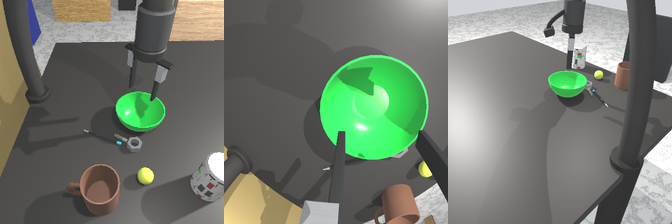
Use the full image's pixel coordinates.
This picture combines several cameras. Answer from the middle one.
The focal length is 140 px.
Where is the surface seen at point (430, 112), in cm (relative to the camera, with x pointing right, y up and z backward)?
(17.8, 0.0, -23.1)

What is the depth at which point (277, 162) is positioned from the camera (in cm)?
31.9

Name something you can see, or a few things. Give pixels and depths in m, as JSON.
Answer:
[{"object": "ball", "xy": [424, 170], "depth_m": 0.239}, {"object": "mug", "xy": [398, 206], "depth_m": 0.241}, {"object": "bowl", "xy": [374, 106], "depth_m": 0.239}, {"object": "pen", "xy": [348, 163], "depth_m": 0.281}]

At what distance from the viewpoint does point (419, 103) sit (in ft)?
0.613

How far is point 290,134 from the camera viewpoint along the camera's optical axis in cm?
28.5

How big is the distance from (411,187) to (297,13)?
463 mm

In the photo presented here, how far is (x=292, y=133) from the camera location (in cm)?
28.4

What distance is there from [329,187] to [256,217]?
0.331 meters

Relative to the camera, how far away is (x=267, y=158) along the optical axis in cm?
32.1

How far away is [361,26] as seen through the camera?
0.201 meters

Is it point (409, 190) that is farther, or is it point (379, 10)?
point (409, 190)

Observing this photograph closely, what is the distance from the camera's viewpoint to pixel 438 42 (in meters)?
0.186

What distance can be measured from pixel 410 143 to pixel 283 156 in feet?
0.884

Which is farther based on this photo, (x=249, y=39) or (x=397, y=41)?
(x=249, y=39)

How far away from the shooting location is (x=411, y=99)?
0.657 ft

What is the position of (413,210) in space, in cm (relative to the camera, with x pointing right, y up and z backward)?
(15.8, -21.0, -21.9)

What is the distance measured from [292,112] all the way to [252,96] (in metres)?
0.100

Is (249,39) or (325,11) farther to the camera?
(249,39)
